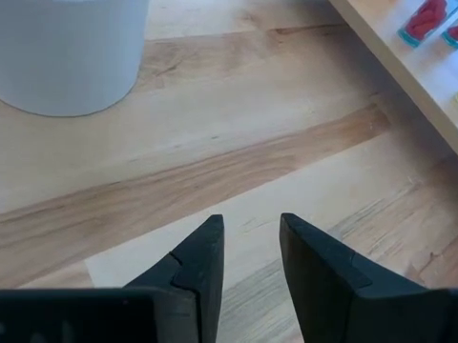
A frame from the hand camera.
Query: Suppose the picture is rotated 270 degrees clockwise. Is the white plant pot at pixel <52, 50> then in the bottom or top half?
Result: Bottom.
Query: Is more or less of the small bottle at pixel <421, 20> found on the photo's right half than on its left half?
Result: More.
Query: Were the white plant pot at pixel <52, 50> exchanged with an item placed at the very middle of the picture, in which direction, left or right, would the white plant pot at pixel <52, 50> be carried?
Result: Right.
